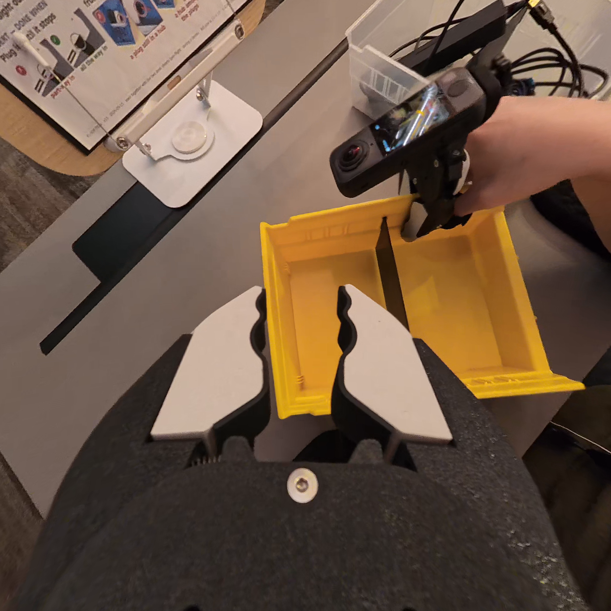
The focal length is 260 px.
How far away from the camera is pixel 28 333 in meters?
0.414

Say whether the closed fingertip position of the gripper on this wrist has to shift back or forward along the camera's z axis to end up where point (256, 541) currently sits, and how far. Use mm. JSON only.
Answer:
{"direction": "back", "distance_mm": 102}

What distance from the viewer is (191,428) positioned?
0.204ft

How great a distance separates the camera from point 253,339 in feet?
0.300

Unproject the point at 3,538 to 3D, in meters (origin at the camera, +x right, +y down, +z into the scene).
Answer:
(-1.284, 0.989, 1.090)

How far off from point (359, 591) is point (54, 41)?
418 mm

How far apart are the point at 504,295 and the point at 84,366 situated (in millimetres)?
594

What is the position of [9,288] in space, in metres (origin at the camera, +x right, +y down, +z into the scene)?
(-0.502, -0.028, 0.434)

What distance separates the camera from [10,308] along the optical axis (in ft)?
1.399

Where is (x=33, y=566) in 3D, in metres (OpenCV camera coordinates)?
(-0.045, 0.043, 0.042)

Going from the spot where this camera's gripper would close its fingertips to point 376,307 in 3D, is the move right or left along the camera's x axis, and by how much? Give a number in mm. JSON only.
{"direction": "right", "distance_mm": 32}

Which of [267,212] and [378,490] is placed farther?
[267,212]

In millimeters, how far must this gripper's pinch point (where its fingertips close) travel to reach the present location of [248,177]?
360

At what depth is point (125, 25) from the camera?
0.254m

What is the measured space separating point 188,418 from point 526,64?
1.927ft

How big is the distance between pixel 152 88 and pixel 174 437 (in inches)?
15.06

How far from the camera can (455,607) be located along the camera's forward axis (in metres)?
0.037

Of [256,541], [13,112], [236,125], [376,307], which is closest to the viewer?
[256,541]

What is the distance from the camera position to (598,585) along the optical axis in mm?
258

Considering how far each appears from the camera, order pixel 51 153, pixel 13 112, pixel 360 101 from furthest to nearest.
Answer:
pixel 360 101 → pixel 51 153 → pixel 13 112

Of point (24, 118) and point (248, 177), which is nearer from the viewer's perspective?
point (24, 118)

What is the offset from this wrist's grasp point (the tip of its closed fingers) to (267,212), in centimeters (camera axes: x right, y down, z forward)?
(-6.0, -14.0, 26.6)

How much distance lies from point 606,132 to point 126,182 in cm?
60.2

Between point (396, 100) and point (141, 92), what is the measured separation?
32.1 cm

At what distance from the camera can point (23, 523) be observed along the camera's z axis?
109.3 cm

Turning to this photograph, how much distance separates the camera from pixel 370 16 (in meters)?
0.338

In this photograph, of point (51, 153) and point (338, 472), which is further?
point (51, 153)
